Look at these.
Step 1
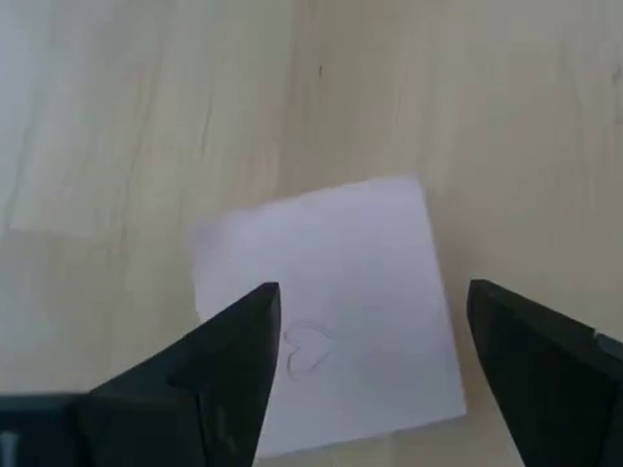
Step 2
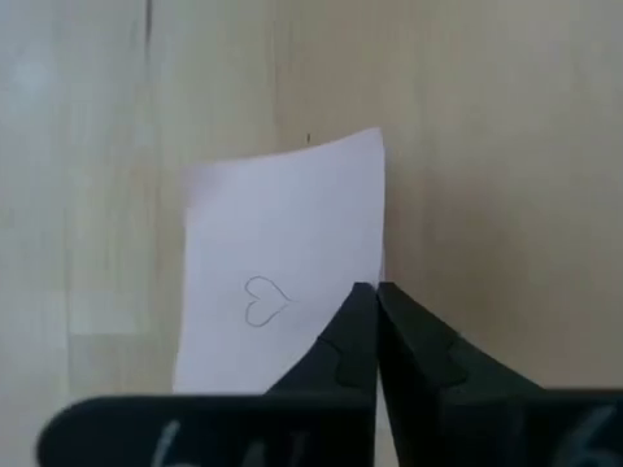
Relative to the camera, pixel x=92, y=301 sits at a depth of 6 in.
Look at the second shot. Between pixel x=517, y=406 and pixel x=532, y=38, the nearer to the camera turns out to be pixel x=517, y=406.
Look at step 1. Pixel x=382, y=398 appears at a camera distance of 4 in.
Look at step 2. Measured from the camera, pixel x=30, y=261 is 7 in away.
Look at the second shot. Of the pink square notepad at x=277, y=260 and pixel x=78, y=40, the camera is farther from pixel x=78, y=40.
